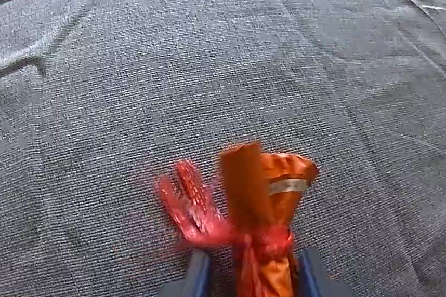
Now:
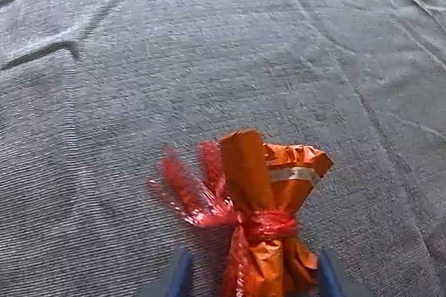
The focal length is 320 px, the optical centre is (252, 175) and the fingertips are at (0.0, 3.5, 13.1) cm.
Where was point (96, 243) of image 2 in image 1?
[62, 273]
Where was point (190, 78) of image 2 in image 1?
[160, 94]
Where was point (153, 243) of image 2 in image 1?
[119, 275]
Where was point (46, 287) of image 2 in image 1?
out of view
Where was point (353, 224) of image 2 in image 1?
[334, 251]
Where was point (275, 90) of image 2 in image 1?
[252, 105]
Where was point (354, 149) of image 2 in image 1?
[339, 168]
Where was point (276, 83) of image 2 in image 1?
[254, 97]
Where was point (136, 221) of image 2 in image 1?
[102, 251]
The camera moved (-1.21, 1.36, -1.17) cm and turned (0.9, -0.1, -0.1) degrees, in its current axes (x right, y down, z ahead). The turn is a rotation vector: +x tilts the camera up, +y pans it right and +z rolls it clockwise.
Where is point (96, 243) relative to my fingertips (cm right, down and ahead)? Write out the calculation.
In image 1: (62, 273)
Lens distortion: too large to triangulate
Estimated depth ~ 12.3 cm
Right of the camera ~ -6.7 cm
Down from the camera ~ 2.9 cm
Offset = (right, down, depth) - fingertips = (-6.7, 2.9, 12.3) - (0.0, 3.5, 13.1) = (-6.7, -0.6, -0.8) cm
Between the fingers? no
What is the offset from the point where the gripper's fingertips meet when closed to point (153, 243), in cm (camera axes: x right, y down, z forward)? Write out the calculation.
In image 1: (119, 275)
Lens distortion: too large to triangulate
Estimated depth ~ 13.0 cm
Right of the camera ~ -4.2 cm
Down from the camera ~ 2.9 cm
Offset = (right, down, depth) - fingertips = (-4.2, 2.9, 13.0) - (0.0, 3.5, 13.1) = (-4.2, -0.6, -0.1) cm
Between the fingers? maybe
